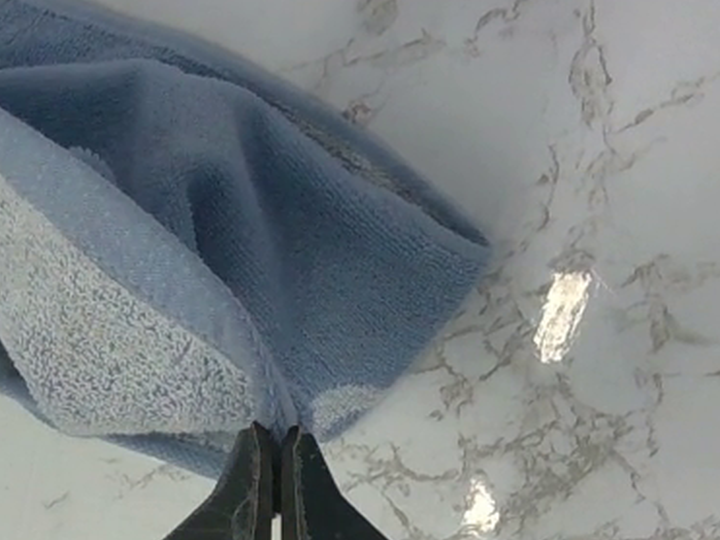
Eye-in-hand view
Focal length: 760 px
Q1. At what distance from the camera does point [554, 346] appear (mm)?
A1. 241

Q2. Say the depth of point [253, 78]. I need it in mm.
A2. 244

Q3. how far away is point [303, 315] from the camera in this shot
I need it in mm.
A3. 237

